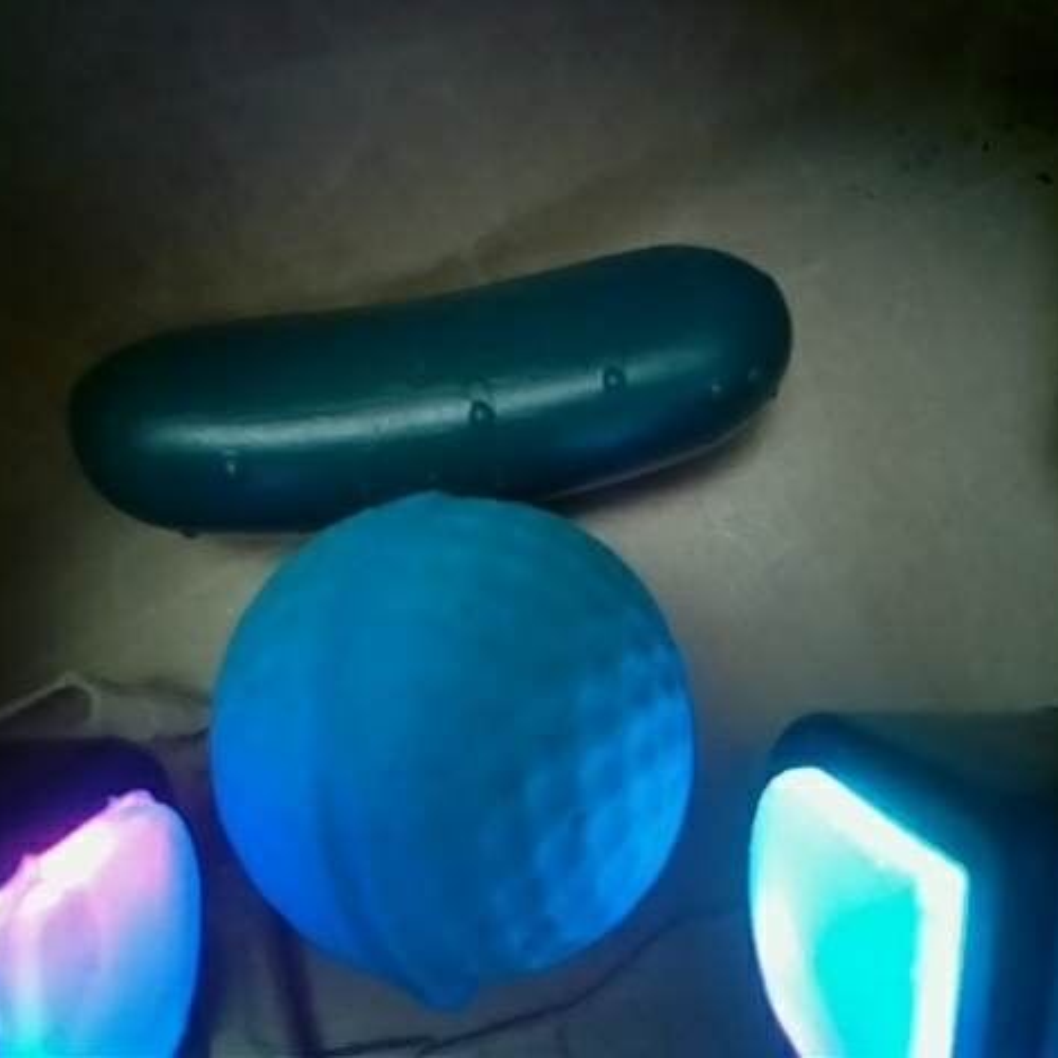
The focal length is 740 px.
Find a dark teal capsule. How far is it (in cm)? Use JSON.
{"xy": [436, 389], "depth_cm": 7.2}
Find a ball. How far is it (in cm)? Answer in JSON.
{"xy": [452, 746], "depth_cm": 5.8}
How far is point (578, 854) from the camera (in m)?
0.060
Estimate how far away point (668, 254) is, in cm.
7.6
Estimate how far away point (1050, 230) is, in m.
0.084
